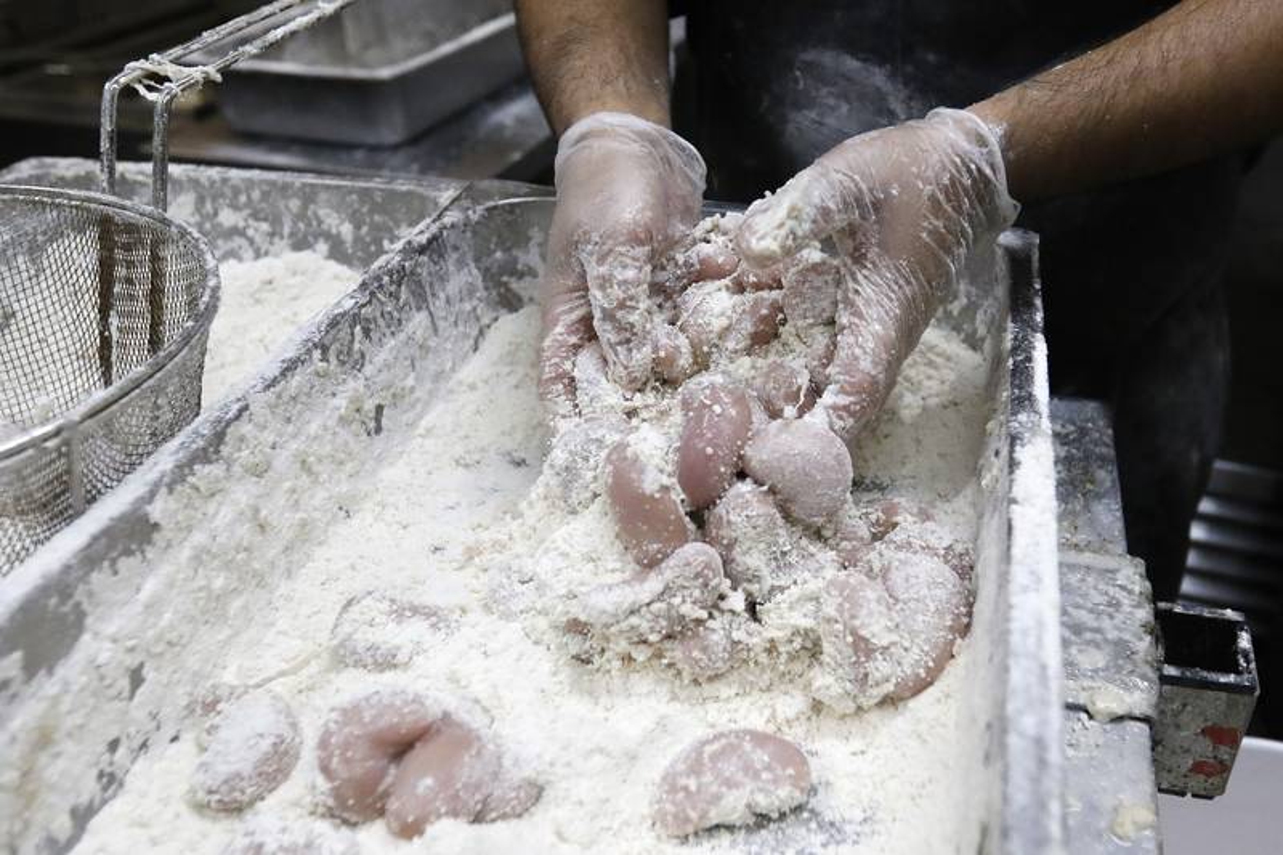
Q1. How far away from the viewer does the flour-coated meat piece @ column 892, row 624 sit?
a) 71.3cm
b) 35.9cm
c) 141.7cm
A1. a)

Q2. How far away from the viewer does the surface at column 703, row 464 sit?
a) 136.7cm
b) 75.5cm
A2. b)

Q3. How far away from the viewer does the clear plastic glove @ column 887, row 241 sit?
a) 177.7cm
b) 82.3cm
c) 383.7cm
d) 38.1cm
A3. b)

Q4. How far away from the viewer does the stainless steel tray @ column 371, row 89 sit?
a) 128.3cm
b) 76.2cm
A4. a)

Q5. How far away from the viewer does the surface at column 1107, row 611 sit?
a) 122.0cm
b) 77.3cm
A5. b)

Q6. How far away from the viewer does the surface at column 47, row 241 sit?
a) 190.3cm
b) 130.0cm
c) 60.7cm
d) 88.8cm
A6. d)

